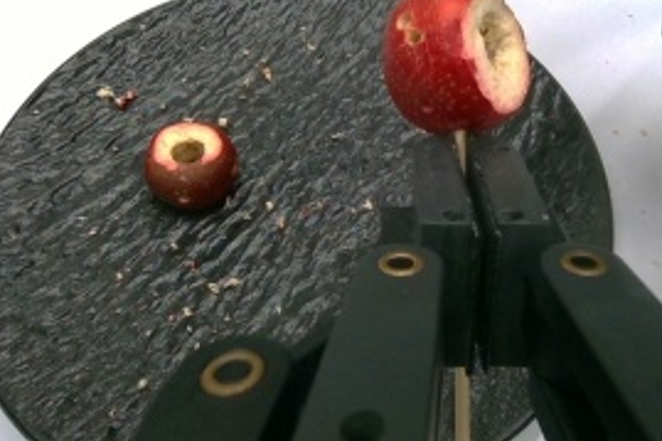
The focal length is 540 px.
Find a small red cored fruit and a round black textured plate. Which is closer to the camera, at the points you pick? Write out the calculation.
Small red cored fruit: pixel (190, 156), depth ≈ 18.1 cm
Round black textured plate: pixel (111, 282), depth ≈ 16.1 cm
Comparison: 16.1 < 18.1
Closer: round black textured plate
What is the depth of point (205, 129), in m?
0.184
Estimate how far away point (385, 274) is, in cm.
6.9
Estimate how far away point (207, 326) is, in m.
0.158
